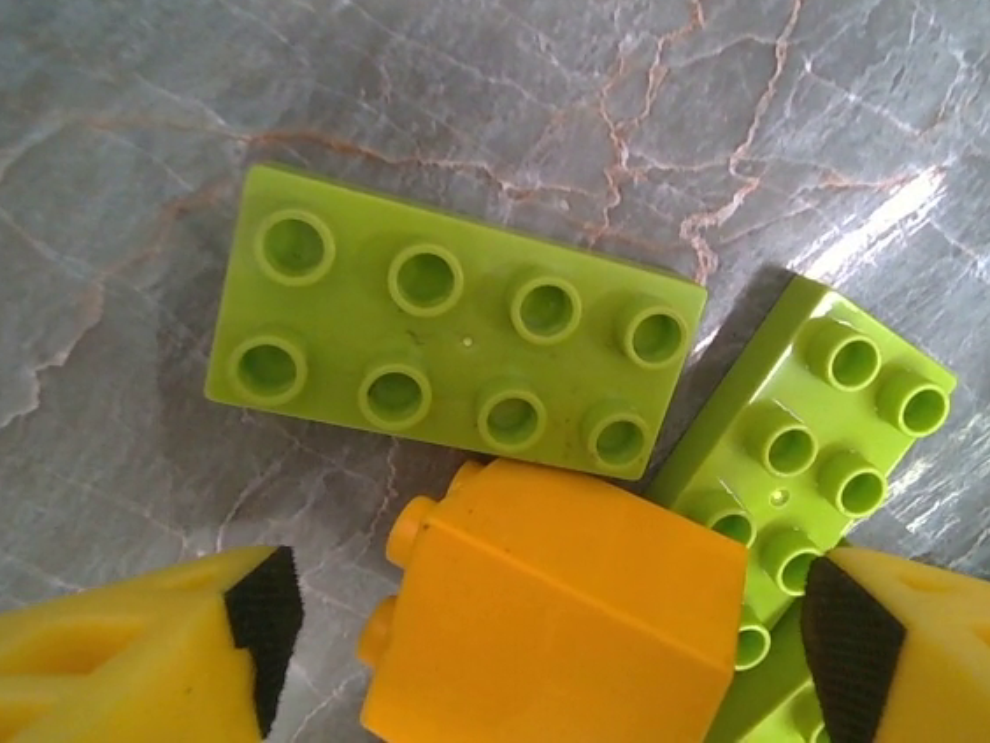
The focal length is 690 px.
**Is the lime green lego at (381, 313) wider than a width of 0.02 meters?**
yes

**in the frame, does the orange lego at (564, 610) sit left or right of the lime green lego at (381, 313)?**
right

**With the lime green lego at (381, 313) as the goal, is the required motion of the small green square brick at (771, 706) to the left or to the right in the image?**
left

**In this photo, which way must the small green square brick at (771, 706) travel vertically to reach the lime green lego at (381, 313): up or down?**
up

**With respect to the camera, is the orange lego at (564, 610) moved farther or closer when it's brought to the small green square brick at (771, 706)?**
farther

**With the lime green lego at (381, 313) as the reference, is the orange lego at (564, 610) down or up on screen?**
down

